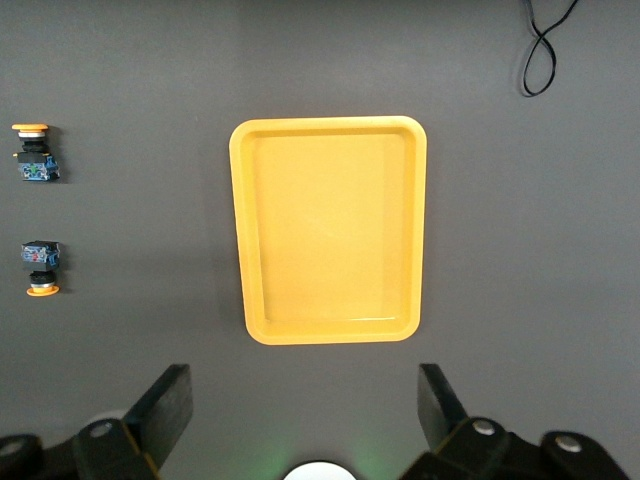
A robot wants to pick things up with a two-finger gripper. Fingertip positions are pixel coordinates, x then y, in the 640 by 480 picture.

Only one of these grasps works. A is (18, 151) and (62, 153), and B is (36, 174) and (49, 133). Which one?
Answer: A

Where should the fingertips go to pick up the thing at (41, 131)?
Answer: [[19, 147], [65, 159]]

